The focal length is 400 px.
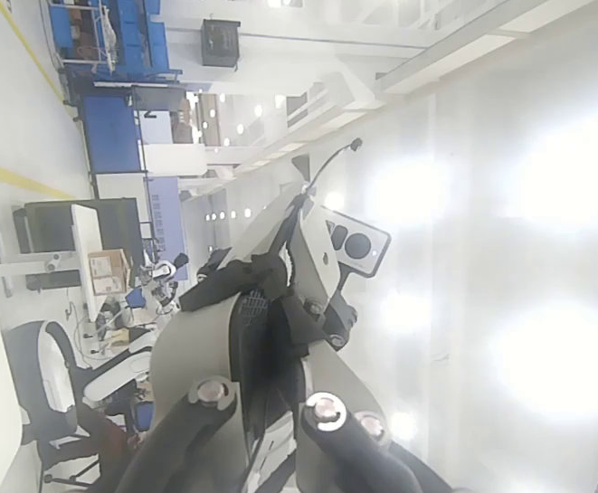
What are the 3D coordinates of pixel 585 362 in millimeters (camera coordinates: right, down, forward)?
(2685, 1129, 3813)

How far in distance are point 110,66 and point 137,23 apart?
0.64m

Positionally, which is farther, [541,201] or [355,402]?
[541,201]

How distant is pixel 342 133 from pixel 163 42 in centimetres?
298.9

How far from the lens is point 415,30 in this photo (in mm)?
5594

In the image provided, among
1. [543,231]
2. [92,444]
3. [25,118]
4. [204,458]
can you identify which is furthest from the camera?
[543,231]

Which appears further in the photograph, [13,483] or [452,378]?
[452,378]

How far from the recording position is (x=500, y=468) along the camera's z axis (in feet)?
14.33

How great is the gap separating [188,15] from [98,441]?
5347mm

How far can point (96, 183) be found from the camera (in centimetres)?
623.2

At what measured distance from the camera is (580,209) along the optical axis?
399.7 centimetres

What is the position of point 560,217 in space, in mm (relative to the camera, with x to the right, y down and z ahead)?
(2502, -221, 4118)

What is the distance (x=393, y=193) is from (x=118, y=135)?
415.6 cm

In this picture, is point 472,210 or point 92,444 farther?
point 472,210

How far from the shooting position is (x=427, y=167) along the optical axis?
5465 millimetres

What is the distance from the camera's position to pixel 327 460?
78 mm

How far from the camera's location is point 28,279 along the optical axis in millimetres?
2762

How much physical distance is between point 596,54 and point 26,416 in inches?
209.01

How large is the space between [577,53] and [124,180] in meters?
5.79

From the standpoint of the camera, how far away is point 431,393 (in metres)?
5.16

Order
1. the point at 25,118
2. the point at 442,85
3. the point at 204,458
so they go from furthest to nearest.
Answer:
the point at 442,85 > the point at 25,118 > the point at 204,458

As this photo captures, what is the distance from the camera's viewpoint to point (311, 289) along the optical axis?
17.8 cm

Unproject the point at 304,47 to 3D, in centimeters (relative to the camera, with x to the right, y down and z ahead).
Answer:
(4.3, -270.1, 619.6)
